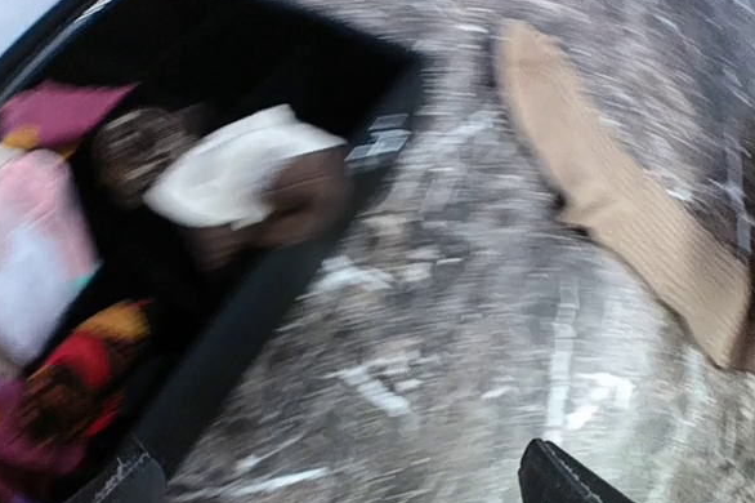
For the fingertips to be even with the sock located at 36,248, the arm must advance 3.7 inches.
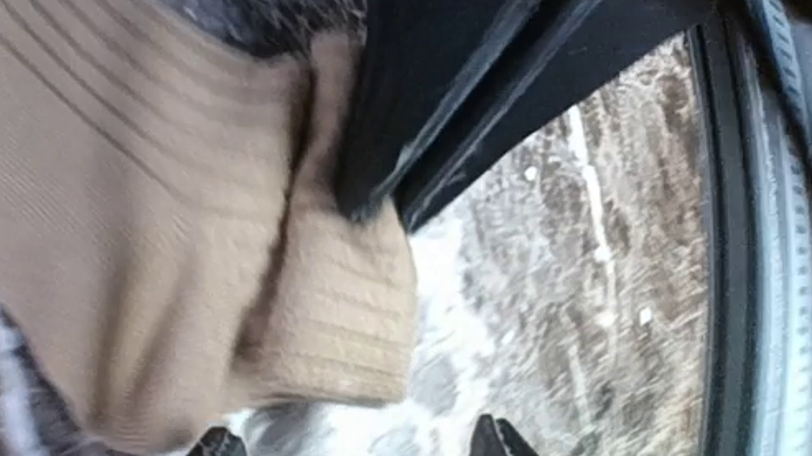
For the fingertips to be even with the tan sock, the arm must advance 1.5 inches.
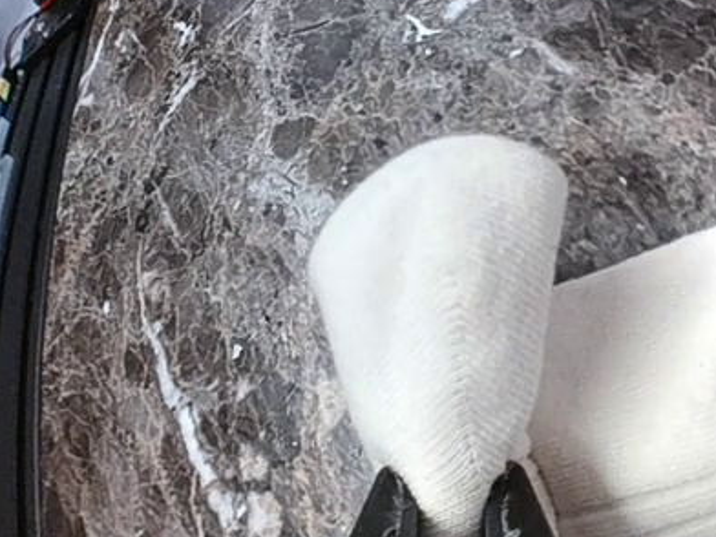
For the fingertips to be even with the ribbed cream fabric located at 435,258, the arm must advance 0.4 inches.
